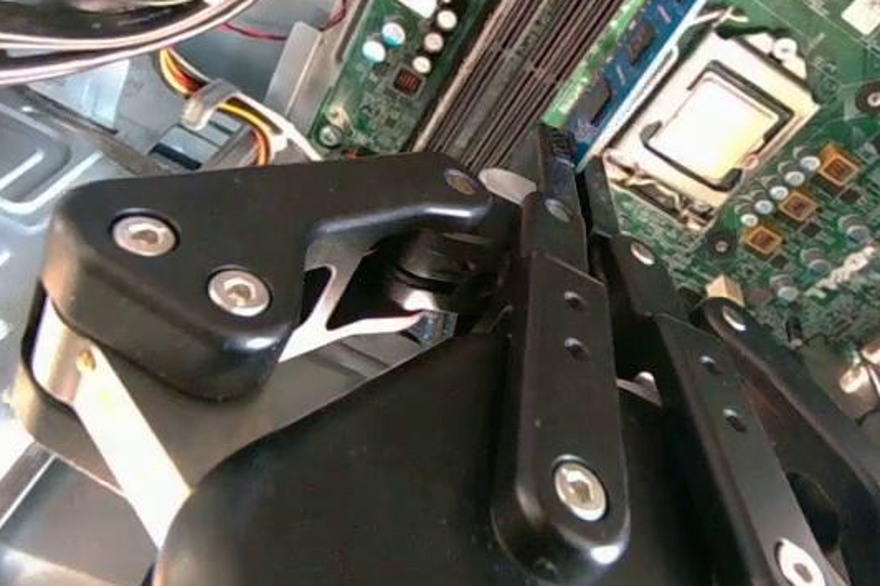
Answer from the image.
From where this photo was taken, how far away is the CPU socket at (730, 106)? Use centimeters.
22 centimeters

